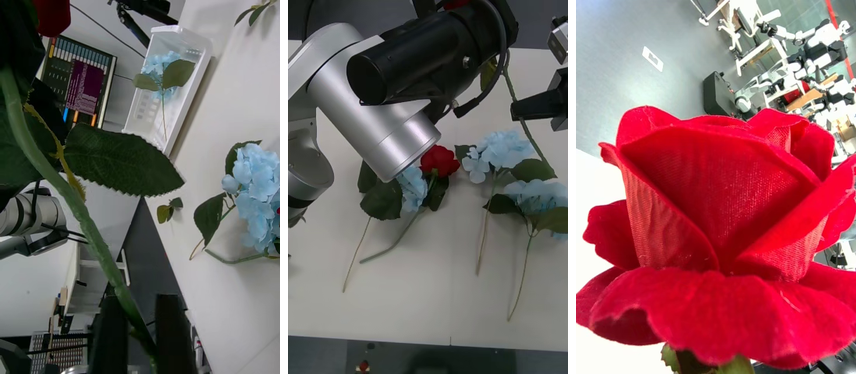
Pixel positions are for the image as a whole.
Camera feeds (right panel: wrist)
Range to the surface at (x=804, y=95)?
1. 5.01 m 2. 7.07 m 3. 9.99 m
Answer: 1.
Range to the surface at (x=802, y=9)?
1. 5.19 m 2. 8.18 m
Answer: 1.
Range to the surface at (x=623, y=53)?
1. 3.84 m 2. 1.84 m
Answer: 2.
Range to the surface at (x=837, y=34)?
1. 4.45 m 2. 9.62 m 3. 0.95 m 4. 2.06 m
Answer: 4.
